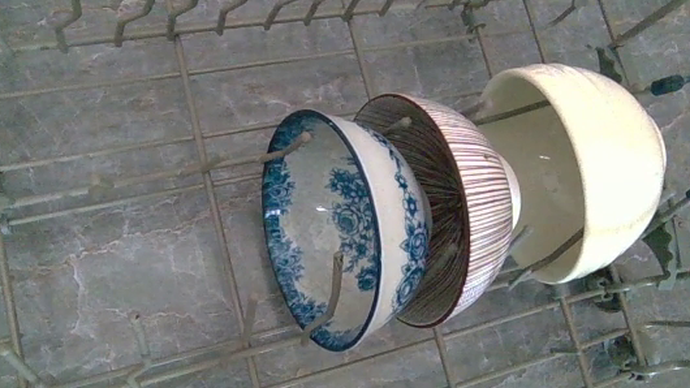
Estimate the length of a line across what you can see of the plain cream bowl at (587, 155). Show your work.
True span ≈ 9.9 cm
Opposite edges: (553, 63), (604, 265)
Span in the image = √((604 - 553)² + (265 - 63)²) = 208 px
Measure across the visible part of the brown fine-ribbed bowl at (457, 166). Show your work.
True span ≈ 9.2 cm
Opposite edges: (421, 99), (466, 307)
Span in the image = √((466 - 421)² + (307 - 99)²) = 213 px
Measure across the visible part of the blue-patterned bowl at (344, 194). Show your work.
True span ≈ 10.1 cm
Opposite edges: (340, 119), (352, 345)
Span in the image = √((352 - 340)² + (345 - 119)²) = 226 px
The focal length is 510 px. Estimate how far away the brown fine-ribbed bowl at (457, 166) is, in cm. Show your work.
Depth = focal length · true span / span in the image = 510 · 9.2 / 213 = 22.0 cm
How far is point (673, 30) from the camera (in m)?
0.436
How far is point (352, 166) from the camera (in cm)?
28.1
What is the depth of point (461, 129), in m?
0.215
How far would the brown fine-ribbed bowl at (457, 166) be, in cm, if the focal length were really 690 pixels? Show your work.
Depth = focal length · true span / span in the image = 690 · 9.2 / 213 = 29.8 cm
